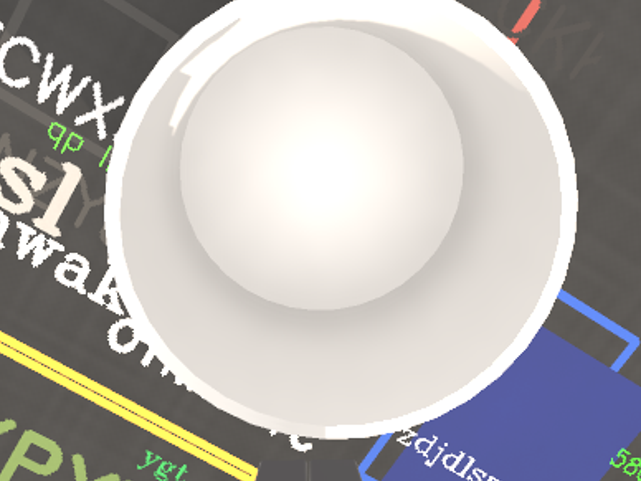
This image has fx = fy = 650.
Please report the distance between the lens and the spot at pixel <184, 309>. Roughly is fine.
Around 15 centimetres
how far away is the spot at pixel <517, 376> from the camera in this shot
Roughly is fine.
Around 22 centimetres
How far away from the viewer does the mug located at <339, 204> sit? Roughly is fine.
Around 20 centimetres
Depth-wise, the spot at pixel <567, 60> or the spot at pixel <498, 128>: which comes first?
The spot at pixel <498, 128>
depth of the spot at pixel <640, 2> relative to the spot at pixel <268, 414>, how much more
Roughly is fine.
Around 6 centimetres
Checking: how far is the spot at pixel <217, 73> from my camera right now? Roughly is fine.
Around 19 centimetres
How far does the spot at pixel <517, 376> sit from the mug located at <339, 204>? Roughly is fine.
Around 9 centimetres
